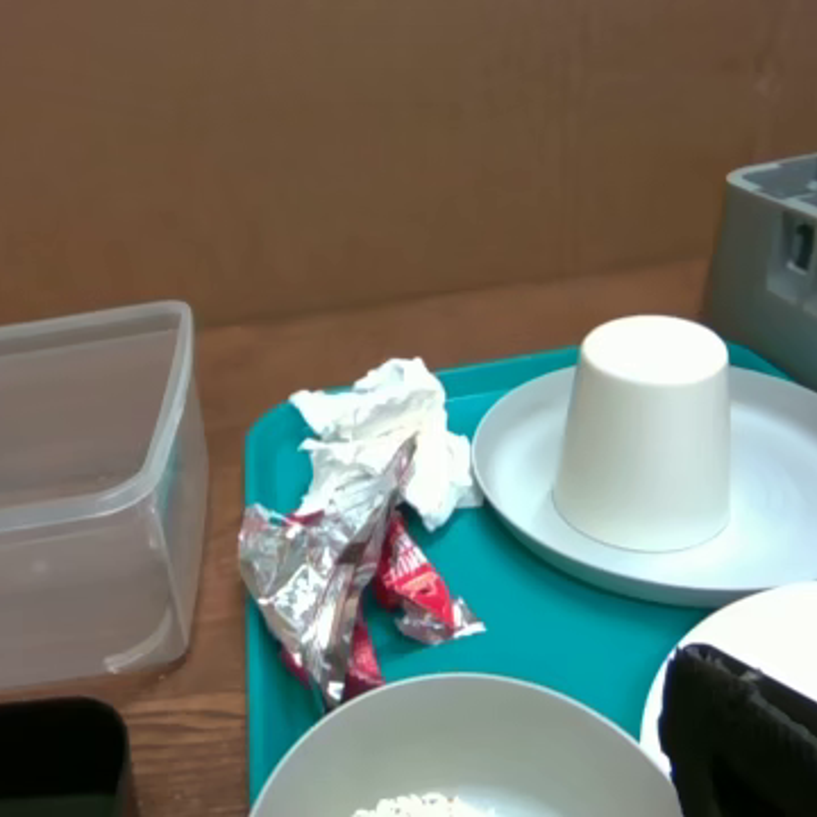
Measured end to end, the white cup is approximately 4.0 in.
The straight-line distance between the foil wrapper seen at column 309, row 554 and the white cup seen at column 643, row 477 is 5.6 in.
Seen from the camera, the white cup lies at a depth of 12.0 in.
